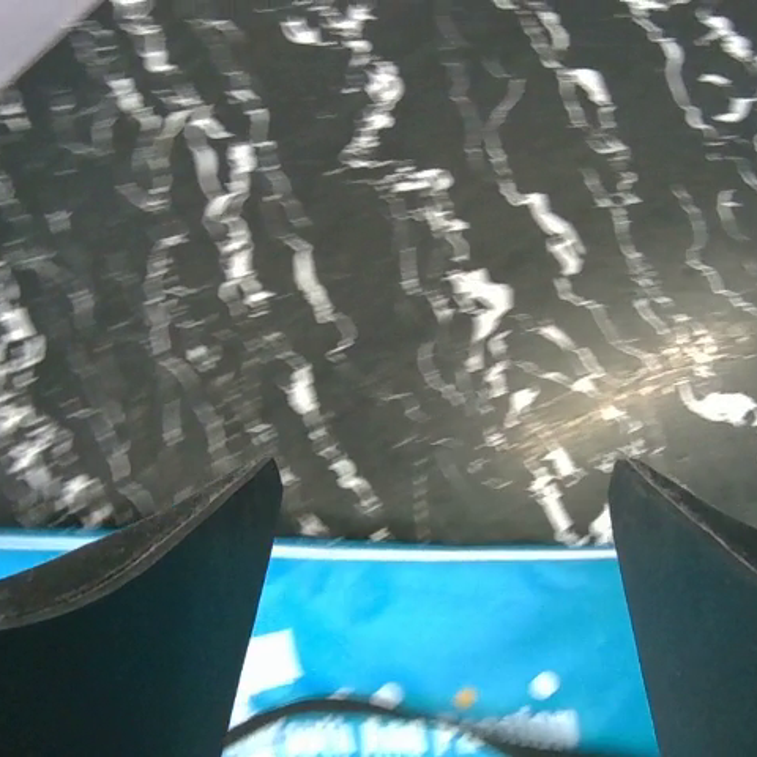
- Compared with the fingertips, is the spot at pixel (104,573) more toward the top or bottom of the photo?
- Bottom.
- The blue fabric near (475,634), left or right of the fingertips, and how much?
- Right by 0.5 inches.
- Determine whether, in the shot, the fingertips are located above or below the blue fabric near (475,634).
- Above.
